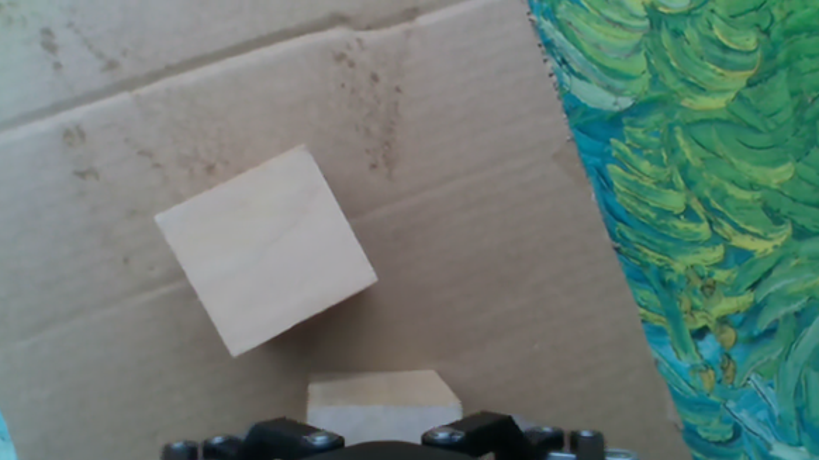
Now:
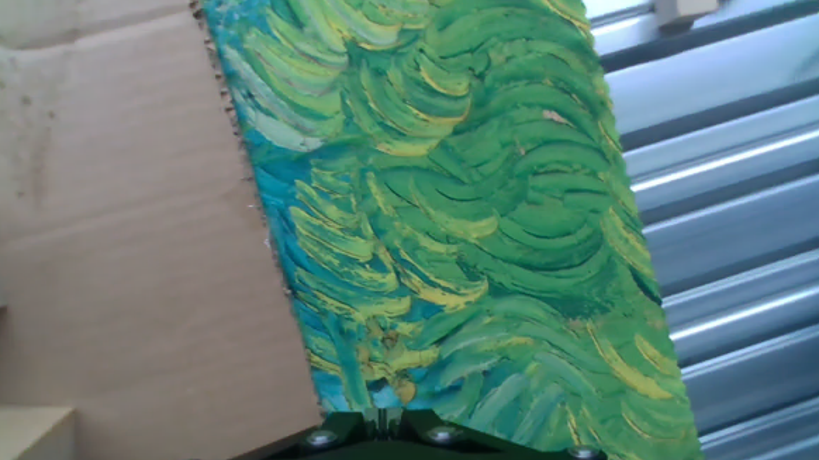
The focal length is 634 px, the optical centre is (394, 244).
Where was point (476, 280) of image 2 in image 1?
[780, 224]
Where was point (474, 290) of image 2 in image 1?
[780, 234]
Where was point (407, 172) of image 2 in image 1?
[709, 124]
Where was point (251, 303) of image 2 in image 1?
[582, 258]
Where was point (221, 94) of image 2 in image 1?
[544, 62]
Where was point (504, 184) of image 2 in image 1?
[796, 131]
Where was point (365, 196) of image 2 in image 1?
[674, 149]
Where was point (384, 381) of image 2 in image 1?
[707, 329]
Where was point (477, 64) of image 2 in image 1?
[762, 20]
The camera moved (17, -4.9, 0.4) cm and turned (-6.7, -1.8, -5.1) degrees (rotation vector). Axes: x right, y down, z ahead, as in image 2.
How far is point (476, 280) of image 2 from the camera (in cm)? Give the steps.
Same point in image 1: (780, 224)
Lens distortion: small
With the camera's turn undone = (780, 224) rotated by (6.7, 1.8, 5.1) degrees = (814, 185)
Parallax in x = 814 − 476 = 338 px
Pixels from centre = 814 − 394 = 420 px
Depth = (focal length × move right − pixels from centre × move ahead) / parallax = (634 × 17 − 420 × 0.4) / 338 = (10778 − 168) / 338 = 10610 / 338 = 31.4 cm
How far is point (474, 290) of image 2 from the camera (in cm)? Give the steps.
Same point in image 1: (780, 234)
Lens distortion: small
With the camera's turn undone = (780, 234) rotated by (6.7, 1.8, 5.1) degrees = (813, 195)
Parallax in x = 813 − 474 = 339 px
Pixels from centre = 813 − 394 = 419 px
Depth = (focal length × move right − pixels from centre × move ahead) / parallax = (634 × 17 − 419 × 0.4) / 339 = (10778 − 167.6) / 339 = 10610.4 / 339 = 31.3 cm
